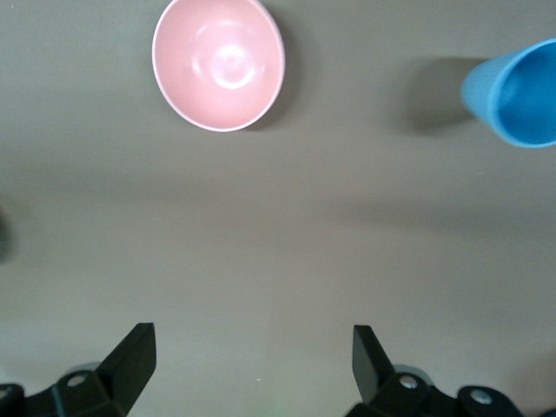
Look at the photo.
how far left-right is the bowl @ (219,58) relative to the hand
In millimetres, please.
left: 55 mm
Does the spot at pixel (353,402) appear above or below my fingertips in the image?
below
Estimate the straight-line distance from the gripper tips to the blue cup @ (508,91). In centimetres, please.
about 37.2 cm
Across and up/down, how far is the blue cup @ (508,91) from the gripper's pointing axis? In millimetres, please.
right: 258 mm, then up: 163 mm
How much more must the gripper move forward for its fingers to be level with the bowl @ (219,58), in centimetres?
about 23.4 cm
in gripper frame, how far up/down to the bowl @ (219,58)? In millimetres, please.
up: 203 mm
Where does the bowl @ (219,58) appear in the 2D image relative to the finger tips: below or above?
above
